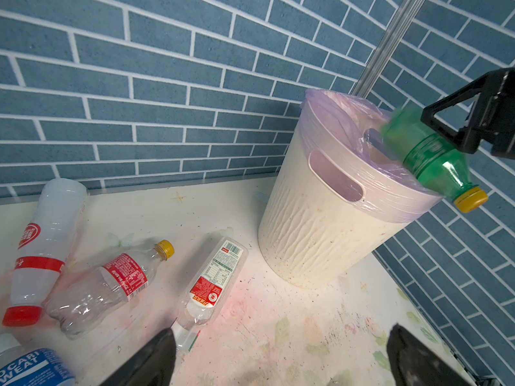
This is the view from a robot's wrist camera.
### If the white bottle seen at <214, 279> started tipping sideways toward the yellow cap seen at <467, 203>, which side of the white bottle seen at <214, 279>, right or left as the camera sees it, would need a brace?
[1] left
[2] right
2

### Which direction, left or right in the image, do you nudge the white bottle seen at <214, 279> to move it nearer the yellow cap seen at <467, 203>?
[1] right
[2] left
1

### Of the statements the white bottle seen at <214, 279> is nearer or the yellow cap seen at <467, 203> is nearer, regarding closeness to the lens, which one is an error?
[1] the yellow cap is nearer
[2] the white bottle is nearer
2

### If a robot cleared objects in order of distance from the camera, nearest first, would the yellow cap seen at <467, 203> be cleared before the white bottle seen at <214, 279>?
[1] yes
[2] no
1

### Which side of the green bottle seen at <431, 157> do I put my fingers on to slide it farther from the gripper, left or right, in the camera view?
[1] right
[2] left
2

